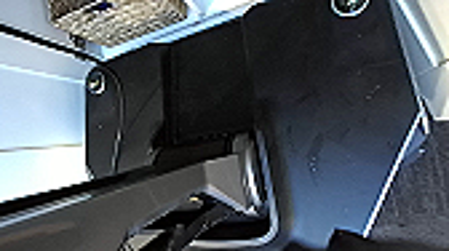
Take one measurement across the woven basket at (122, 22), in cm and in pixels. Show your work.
Physical size ~ 31.8 cm
Opposite edges: (52, 22), (175, 22)
Size in the image = 175 - 52 = 123 px
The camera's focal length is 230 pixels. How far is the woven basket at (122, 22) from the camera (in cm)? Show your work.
Distance = focal length * physical size / size in the image = 230 * 31.8 / 123 = 59.5 cm
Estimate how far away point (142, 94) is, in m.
0.51
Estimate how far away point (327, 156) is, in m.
0.36
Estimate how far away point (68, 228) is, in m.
0.11
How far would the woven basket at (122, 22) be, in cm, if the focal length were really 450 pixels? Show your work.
Distance = focal length * physical size / size in the image = 450 * 31.8 / 123 = 116.3 cm
